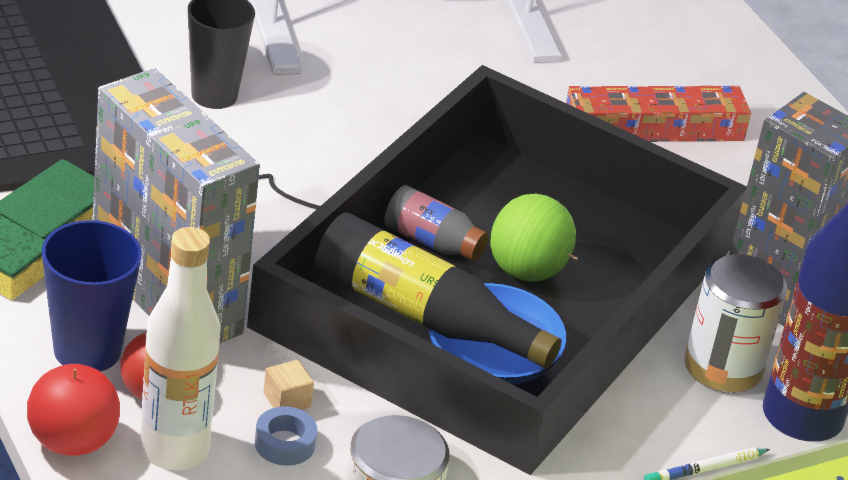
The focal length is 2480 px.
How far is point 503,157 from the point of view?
248.3 centimetres

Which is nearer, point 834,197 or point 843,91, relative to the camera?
point 834,197

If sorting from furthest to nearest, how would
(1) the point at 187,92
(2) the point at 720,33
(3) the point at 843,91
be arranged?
(3) the point at 843,91 → (2) the point at 720,33 → (1) the point at 187,92

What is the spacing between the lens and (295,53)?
2562 mm

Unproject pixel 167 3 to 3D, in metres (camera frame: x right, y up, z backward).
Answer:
(-0.272, 0.250, -2.624)

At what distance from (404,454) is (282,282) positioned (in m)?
0.204

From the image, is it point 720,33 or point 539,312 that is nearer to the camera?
point 539,312

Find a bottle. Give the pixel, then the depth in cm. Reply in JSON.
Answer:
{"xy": [426, 289], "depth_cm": 218.0}

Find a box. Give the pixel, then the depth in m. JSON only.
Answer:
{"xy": [793, 186], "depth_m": 2.254}

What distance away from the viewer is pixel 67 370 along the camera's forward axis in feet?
6.805

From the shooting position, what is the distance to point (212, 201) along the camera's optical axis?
2103mm

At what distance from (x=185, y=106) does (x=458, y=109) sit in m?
0.364

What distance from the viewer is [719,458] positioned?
2175 mm

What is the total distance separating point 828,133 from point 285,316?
20.33 inches

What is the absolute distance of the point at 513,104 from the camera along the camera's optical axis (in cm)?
246.3

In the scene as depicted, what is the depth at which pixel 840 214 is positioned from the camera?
6.900ft

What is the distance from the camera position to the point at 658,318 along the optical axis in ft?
7.523

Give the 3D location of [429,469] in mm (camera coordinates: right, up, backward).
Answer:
(5, -193, -2086)

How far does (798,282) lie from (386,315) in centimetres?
38.3
